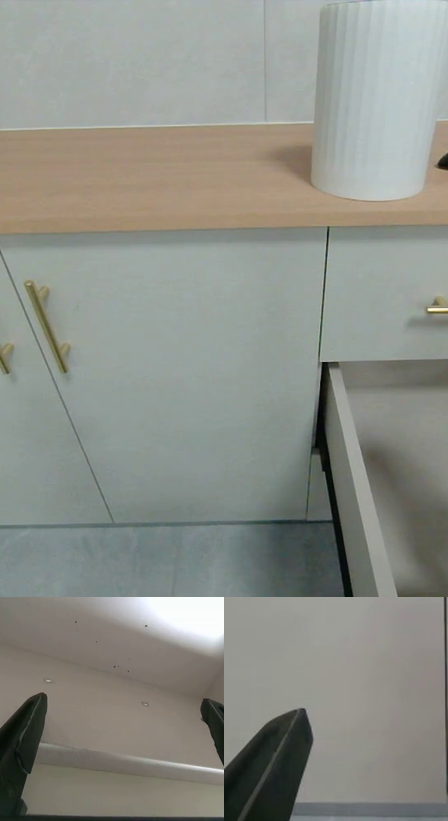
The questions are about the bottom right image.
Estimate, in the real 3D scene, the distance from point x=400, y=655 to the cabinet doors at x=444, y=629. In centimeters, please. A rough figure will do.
About 7 cm.
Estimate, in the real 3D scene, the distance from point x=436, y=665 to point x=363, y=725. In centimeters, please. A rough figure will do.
About 16 cm.
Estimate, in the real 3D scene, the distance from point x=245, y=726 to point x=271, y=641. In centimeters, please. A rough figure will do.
About 17 cm.
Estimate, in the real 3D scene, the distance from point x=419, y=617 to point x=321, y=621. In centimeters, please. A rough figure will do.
About 12 cm.
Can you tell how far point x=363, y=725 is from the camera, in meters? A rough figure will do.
About 0.67 m.
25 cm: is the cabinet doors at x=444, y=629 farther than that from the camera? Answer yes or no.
Yes.
